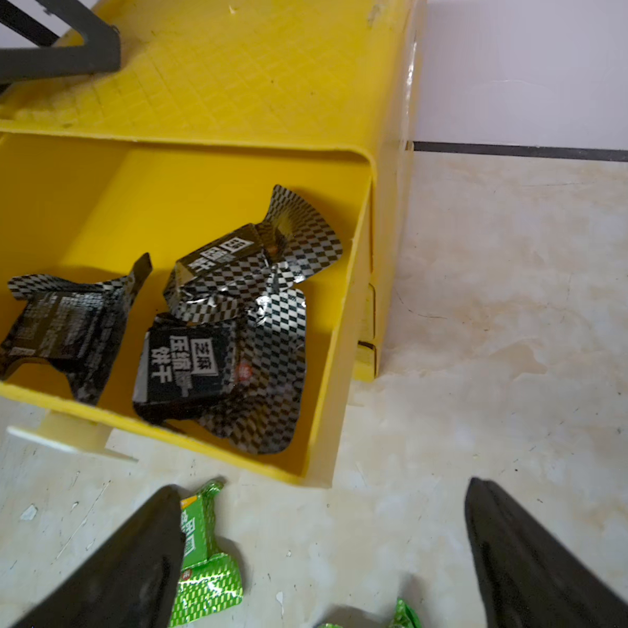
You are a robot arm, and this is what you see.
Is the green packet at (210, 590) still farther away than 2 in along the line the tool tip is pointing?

yes

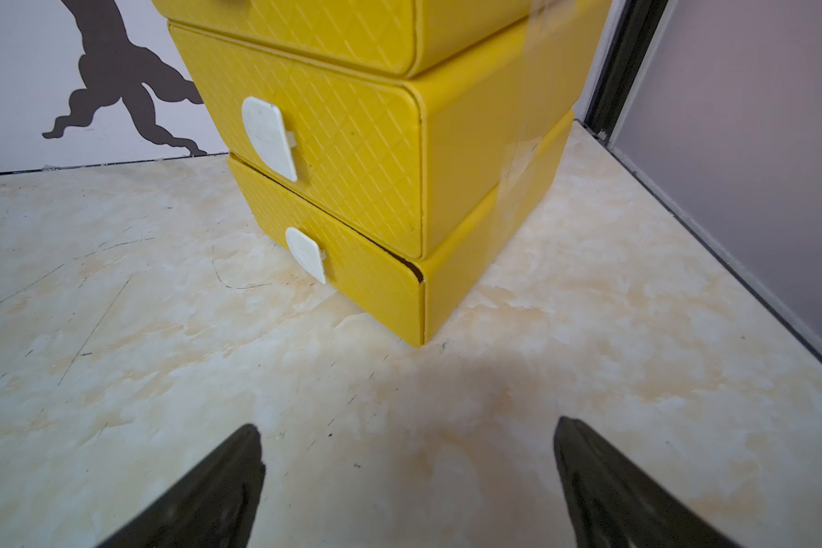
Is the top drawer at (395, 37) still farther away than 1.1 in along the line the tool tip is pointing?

yes

